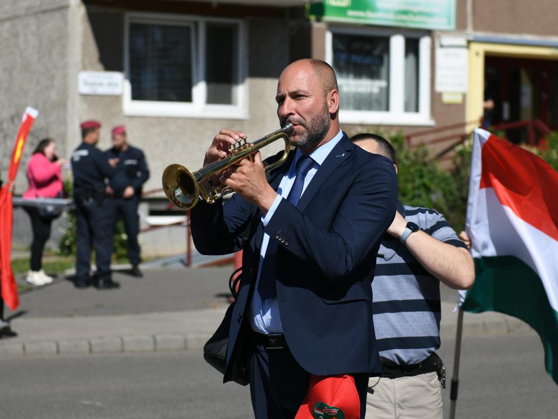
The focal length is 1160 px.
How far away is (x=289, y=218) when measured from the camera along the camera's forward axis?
3.40 m

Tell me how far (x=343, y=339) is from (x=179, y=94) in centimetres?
1716

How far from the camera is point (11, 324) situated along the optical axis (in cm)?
1212

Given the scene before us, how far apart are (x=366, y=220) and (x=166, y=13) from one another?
17013 mm

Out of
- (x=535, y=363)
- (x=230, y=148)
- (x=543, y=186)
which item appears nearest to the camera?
(x=230, y=148)

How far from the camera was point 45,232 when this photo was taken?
15320mm

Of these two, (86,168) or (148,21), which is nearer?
(86,168)

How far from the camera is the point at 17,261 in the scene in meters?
18.3

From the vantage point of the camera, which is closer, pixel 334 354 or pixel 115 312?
pixel 334 354

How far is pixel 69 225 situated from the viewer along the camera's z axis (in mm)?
19264

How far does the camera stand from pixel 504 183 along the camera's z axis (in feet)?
20.0

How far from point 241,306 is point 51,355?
7475 millimetres

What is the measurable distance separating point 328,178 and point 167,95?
1690cm

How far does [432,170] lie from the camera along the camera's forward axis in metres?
18.7

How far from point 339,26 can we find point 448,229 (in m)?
17.2

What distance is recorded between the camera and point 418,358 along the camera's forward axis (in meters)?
4.52

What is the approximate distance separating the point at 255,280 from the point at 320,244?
0.40 meters

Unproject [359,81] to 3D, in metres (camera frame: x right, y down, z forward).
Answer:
(1.52, -2.41, 21.95)

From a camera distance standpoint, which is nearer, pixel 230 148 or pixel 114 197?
pixel 230 148

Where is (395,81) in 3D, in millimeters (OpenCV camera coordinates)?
(2218, -2434, 22061)

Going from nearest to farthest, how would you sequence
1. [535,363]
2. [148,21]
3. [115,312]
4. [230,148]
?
[230,148]
[535,363]
[115,312]
[148,21]

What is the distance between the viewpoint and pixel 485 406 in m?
8.44

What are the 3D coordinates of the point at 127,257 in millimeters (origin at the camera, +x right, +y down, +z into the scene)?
(-2366, 741, 18192)
